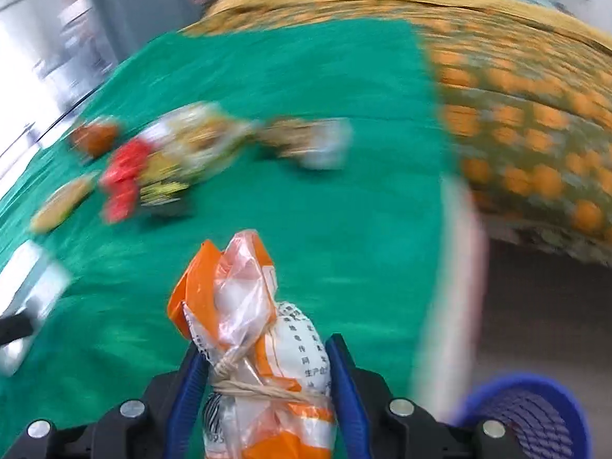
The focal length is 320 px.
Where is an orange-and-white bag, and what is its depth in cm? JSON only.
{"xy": [268, 414], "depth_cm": 8.9}
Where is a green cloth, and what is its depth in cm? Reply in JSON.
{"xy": [352, 240], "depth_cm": 19.5}
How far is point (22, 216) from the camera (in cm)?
35.2
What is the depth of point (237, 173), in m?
0.270
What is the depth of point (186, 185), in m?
0.264
